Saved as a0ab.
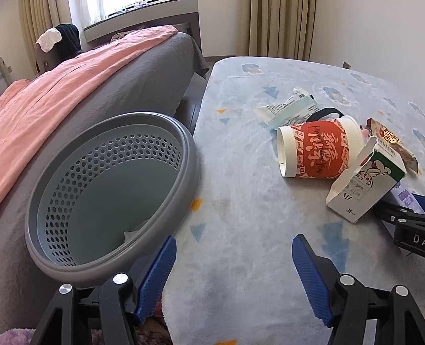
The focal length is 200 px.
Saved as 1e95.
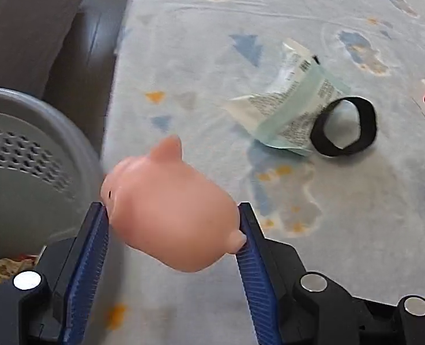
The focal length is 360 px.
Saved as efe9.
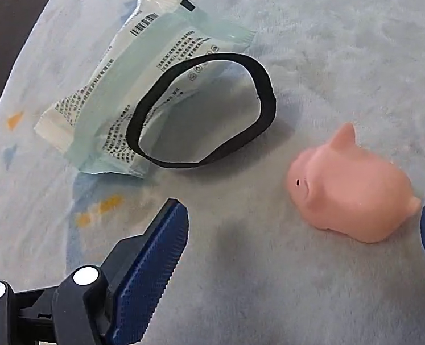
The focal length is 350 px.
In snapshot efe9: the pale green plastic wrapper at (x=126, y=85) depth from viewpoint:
155 millimeters.
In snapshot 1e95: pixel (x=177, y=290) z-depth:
194 millimeters.
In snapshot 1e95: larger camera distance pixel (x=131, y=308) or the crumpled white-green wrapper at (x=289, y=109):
The crumpled white-green wrapper at (x=289, y=109).
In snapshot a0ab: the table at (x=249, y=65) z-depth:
478 millimeters.
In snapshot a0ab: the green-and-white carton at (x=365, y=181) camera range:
133 millimeters.
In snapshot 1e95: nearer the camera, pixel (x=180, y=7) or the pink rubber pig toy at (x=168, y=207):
The pink rubber pig toy at (x=168, y=207).
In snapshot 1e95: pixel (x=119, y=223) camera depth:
103 millimeters.
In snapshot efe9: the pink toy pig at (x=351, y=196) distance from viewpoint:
111 millimeters.
